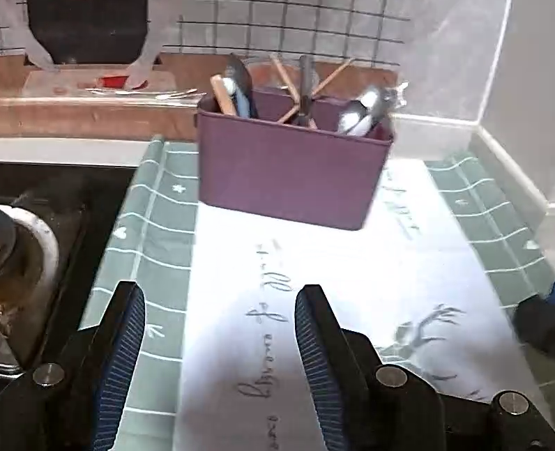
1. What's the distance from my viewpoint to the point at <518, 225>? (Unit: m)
0.456m.
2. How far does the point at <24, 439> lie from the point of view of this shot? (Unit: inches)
2.3in.
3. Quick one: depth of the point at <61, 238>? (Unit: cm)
36.0cm.
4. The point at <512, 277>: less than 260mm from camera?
No.
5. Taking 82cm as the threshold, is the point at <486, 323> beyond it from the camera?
No.
